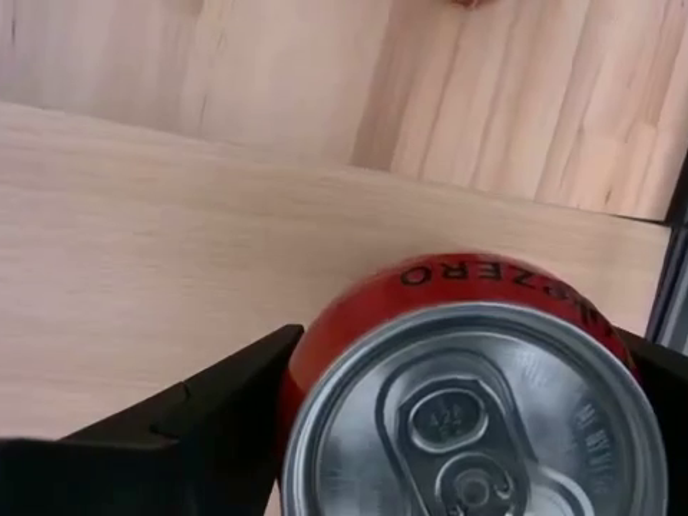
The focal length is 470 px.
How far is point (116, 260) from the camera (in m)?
0.16
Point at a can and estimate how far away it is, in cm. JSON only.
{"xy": [466, 409], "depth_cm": 7.3}
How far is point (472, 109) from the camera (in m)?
0.34
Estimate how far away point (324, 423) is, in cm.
7.0
